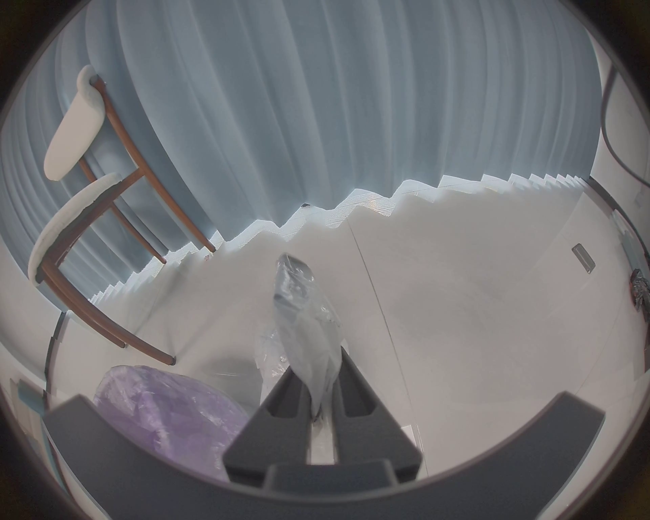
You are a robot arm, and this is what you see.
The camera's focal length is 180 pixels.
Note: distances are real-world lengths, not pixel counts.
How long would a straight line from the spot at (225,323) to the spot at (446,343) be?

49.5 cm

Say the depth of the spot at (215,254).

60.6 cm

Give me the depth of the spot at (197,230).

54.6 cm

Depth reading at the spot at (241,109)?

31.3 cm

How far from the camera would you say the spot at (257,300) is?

42.5 cm

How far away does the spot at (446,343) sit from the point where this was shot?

26.5 cm

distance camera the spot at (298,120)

35.9 cm

